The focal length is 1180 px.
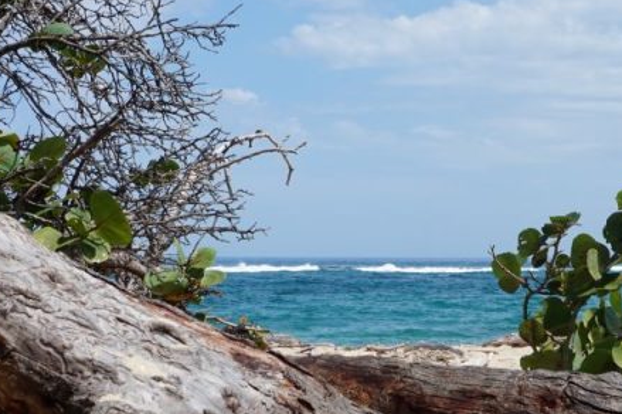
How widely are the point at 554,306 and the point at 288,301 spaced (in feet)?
119

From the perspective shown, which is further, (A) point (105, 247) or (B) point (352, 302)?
(B) point (352, 302)

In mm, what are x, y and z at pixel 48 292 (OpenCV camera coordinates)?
(-429, 141, 1960)

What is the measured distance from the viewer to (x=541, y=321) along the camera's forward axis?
3291 mm

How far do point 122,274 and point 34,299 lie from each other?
9.07 feet

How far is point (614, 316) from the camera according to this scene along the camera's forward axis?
313 centimetres

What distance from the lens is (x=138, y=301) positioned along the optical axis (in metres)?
2.02

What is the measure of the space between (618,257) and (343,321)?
28960 millimetres

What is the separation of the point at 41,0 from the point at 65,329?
11.6ft

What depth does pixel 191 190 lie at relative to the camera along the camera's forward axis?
5.29 meters

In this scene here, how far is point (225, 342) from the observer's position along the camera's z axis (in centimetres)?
203

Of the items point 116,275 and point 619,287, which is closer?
point 619,287

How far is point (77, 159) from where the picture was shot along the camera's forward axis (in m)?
5.28

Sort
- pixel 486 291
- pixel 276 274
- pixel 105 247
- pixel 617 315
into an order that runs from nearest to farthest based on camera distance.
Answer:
pixel 617 315
pixel 105 247
pixel 486 291
pixel 276 274

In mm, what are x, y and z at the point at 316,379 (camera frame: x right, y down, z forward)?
(11, 307, 2110)

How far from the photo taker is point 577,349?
127 inches

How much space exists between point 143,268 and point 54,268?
8.19ft

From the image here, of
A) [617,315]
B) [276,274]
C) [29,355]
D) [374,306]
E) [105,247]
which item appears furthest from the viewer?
[276,274]

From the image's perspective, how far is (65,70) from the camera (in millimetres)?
5191

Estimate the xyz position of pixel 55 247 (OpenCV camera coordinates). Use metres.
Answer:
(-0.78, 0.12, 3.68)

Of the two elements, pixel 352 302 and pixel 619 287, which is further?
pixel 352 302

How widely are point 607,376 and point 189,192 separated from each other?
3.26m

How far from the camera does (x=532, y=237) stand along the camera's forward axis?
3353 mm
